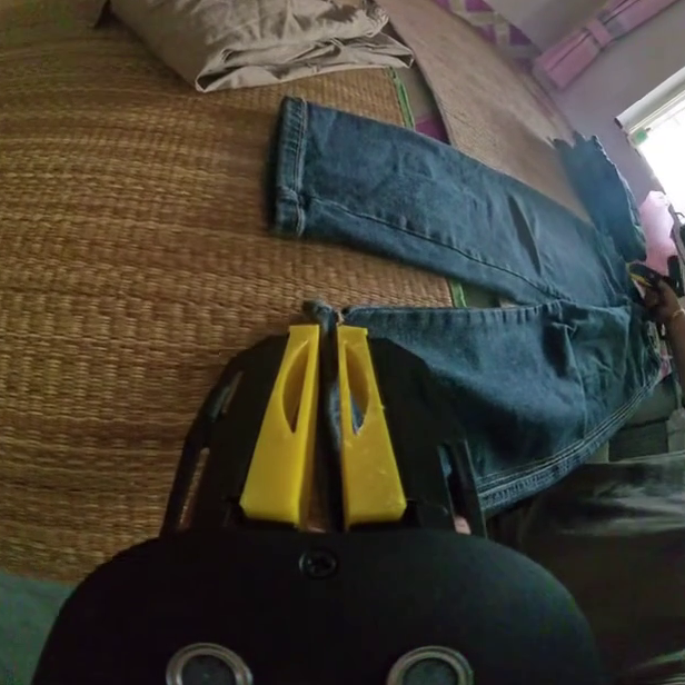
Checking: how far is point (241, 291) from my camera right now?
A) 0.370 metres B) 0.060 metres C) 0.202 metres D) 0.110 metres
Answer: C
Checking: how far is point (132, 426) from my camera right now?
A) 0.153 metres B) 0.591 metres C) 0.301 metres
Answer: A
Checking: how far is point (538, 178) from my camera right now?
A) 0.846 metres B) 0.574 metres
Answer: B
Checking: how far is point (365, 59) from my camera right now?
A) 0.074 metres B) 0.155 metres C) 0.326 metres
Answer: C
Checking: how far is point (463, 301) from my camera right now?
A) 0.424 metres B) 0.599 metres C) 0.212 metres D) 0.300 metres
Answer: D
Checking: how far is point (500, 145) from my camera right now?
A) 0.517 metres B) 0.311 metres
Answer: A
